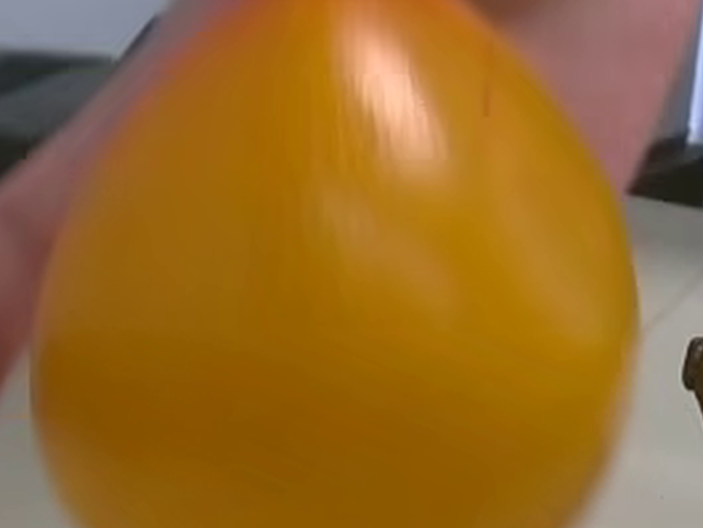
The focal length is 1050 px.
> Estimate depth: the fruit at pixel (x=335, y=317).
I'd estimate 8.5 centimetres.
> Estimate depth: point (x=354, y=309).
I'd estimate 8.5 centimetres.
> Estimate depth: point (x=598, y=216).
I'd estimate 9.9 centimetres.
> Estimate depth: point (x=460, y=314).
I'd estimate 8.7 centimetres.
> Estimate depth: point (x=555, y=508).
I'd estimate 9.8 centimetres.
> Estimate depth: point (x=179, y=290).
I'd estimate 8.8 centimetres.
